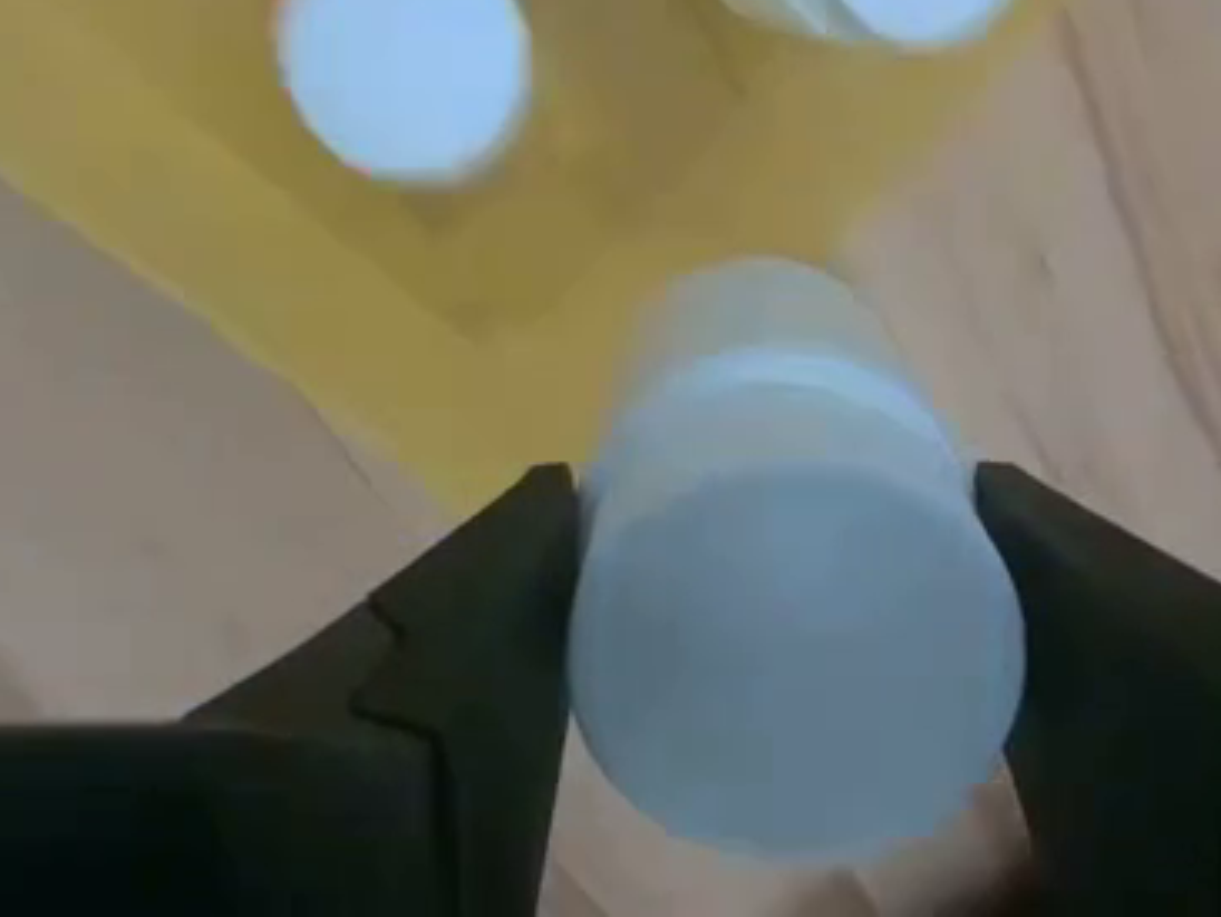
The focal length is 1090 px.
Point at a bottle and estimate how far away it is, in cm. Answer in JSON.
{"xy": [794, 617], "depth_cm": 8.0}
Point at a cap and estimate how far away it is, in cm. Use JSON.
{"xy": [403, 18], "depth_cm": 16.0}
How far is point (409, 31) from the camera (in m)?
0.16
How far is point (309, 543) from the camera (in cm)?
25.9
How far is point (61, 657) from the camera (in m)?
0.25
